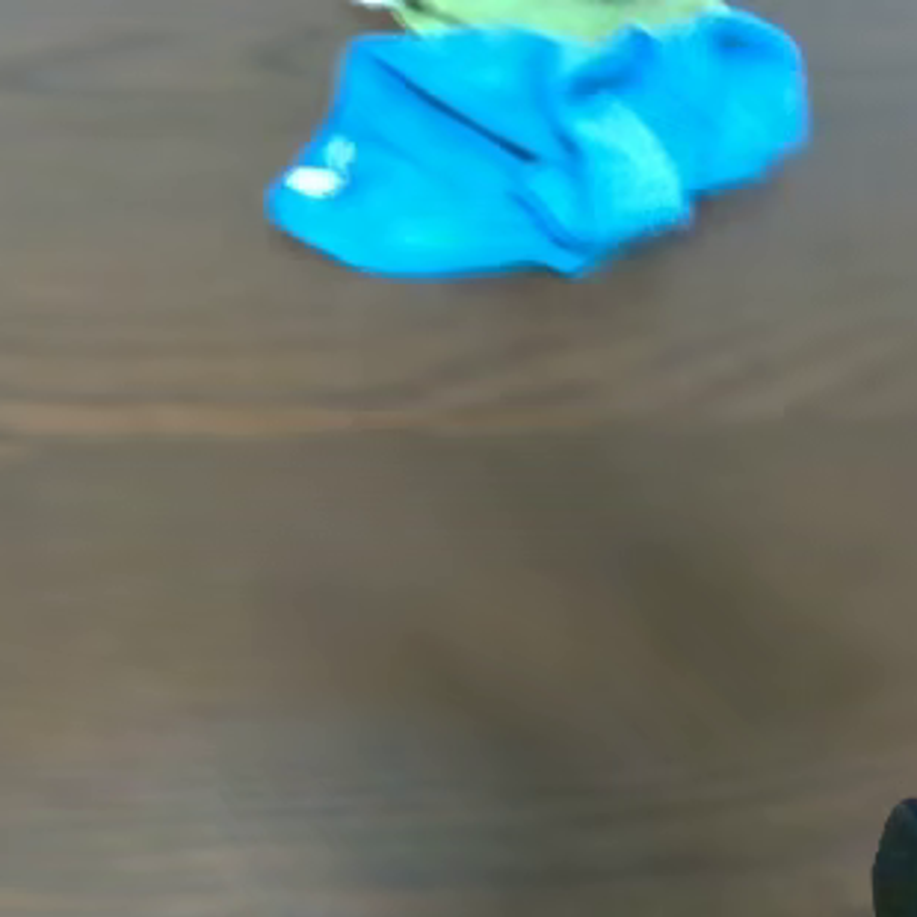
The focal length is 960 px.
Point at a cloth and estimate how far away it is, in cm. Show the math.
Position in the image: (513, 149)
Opposite edges: (291, 169), (807, 130)
Size in pixels = sqrt((807 - 291)^2 + (169 - 130)^2) = 517 px
Actual size: about 23.9 cm
Depth = focal length * actual size / size in pixels = 960 * 23.9 / 517 = 44.4 cm
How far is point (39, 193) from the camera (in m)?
0.426
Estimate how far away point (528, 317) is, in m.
0.396
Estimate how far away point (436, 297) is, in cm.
40.0
